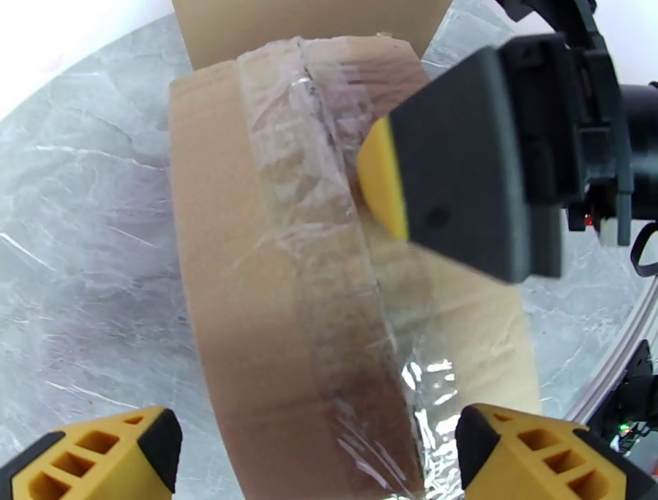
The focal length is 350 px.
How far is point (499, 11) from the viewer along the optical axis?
482 mm

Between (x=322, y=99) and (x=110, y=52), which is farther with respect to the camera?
(x=110, y=52)

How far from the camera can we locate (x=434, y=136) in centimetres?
8.0

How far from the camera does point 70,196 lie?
0.939 feet

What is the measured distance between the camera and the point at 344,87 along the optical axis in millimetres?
141

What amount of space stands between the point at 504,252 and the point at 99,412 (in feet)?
1.081

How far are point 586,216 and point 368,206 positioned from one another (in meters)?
0.094

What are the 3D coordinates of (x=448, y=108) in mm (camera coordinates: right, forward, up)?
(31, 75, 36)

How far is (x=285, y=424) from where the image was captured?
0.359ft

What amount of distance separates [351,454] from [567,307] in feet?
1.106

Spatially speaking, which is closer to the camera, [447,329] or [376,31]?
[447,329]

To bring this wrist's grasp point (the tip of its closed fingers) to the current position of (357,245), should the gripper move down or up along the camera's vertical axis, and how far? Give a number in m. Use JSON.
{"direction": "up", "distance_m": 0.052}

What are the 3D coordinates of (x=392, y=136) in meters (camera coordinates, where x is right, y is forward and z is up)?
(0.019, 0.088, 0.032)

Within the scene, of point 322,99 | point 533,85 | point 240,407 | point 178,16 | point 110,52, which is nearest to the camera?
point 533,85

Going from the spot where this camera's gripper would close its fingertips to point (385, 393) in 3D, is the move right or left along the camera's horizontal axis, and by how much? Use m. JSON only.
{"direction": "right", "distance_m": 0.020}

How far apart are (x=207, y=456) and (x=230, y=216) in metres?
0.227

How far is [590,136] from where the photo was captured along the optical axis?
62 mm

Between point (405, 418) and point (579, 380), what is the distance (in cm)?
33.6

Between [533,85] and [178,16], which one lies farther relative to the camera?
[178,16]

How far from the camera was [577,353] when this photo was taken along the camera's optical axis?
301mm

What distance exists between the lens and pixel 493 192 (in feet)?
0.246

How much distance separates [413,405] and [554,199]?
0.277 feet

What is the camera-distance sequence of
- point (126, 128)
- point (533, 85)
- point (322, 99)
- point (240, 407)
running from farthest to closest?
point (126, 128) > point (322, 99) > point (240, 407) > point (533, 85)

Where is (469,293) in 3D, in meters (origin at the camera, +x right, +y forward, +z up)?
(0.057, 0.126, -0.014)

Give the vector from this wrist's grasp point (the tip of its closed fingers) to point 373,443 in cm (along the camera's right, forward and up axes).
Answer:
(1.6, 1.9, -1.8)

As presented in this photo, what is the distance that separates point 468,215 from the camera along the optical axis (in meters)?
0.081

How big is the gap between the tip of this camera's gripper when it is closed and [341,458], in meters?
0.030
